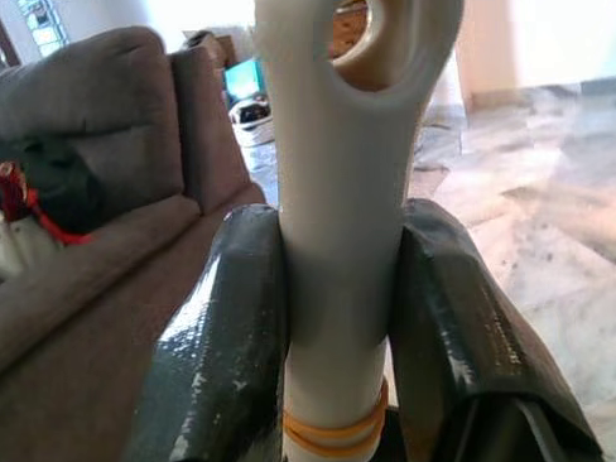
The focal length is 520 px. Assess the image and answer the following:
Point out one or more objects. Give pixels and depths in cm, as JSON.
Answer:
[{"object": "broom handle", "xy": [350, 152], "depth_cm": 7.1}]

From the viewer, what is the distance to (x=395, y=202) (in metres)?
0.077

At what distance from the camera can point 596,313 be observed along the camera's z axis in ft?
3.673

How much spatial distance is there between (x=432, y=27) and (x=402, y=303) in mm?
42

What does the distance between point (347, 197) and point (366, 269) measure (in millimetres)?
13

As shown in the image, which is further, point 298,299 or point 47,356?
point 47,356

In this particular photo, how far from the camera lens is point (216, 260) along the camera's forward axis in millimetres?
81

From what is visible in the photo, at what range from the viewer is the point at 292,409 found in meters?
0.102

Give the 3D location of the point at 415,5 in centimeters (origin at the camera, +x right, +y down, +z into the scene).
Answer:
(1.5, -3.2, 7.0)

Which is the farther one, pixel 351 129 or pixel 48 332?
pixel 48 332

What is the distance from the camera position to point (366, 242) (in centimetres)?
7.7

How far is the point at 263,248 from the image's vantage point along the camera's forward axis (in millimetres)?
76

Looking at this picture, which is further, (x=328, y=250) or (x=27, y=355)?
(x=27, y=355)

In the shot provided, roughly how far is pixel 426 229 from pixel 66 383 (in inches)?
35.70

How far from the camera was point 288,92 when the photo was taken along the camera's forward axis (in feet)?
0.219

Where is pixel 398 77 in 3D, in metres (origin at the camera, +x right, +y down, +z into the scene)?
(0.013, -0.022, 0.074)

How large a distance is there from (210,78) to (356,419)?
109.2 centimetres

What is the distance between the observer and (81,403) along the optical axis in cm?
87.1
